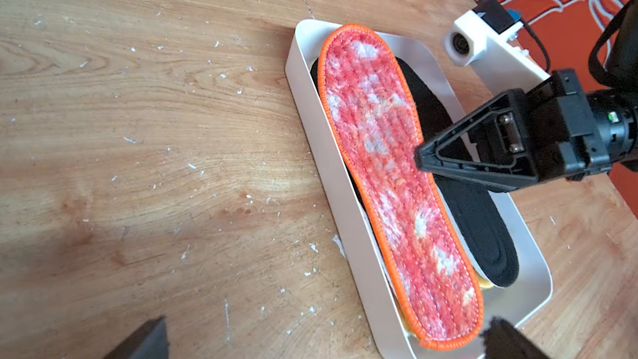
Q: Sideways distance, fingertips to the black insole?
[A] 146 mm left
[B] 146 mm right
A: [B] 146 mm right
Q: Forward distance along the tool axis, fingertips to the black insole?
[A] 97 mm
[B] 174 mm
[C] 54 mm
A: [B] 174 mm
